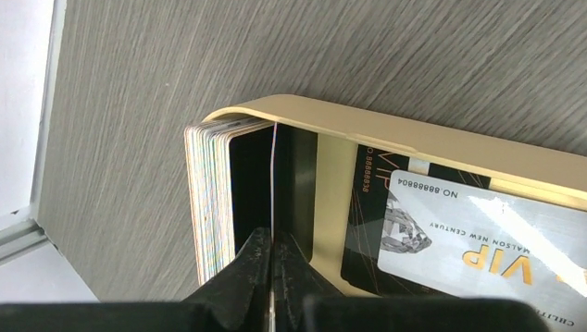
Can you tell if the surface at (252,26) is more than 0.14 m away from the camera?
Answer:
Yes.
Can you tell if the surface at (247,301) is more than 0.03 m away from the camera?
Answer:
Yes.
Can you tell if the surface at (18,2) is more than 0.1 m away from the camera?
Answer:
Yes.
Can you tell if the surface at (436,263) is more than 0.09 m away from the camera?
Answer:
Yes.
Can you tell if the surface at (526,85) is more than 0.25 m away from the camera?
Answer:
No.
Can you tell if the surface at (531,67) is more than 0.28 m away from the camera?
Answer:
No.
